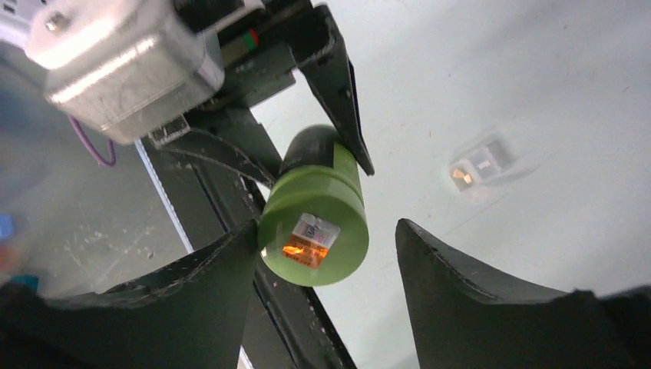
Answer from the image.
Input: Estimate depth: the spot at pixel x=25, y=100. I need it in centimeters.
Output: 56.7 centimeters.
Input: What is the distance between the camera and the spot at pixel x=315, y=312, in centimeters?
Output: 45.6 centimeters.
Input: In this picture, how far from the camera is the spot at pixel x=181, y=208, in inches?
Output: 19.5 inches.
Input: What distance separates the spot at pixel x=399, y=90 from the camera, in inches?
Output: 17.6 inches.
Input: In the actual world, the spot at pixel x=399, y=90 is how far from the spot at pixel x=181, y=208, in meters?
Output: 0.361 meters.
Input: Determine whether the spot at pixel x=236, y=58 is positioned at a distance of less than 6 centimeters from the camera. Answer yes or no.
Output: No.
